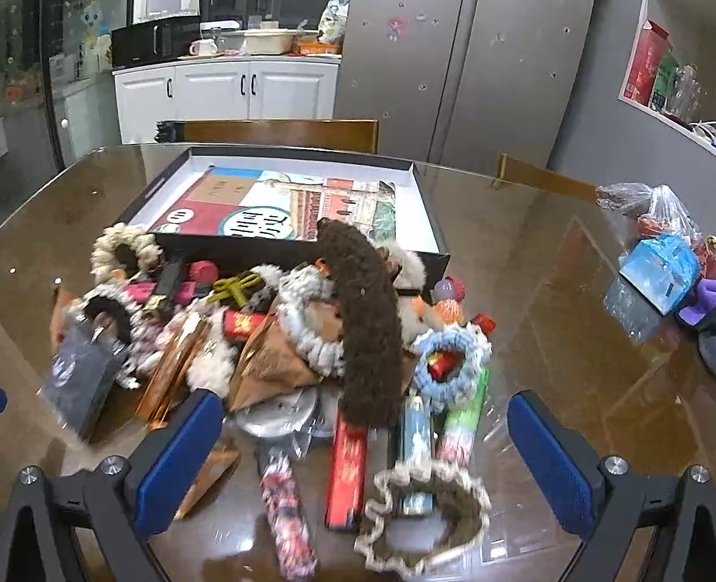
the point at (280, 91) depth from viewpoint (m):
1.467
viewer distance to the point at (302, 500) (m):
0.168
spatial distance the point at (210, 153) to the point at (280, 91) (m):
1.326
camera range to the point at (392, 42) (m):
0.980
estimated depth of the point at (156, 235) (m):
0.258
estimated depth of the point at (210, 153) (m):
0.413
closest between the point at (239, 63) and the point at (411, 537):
point at (411, 537)
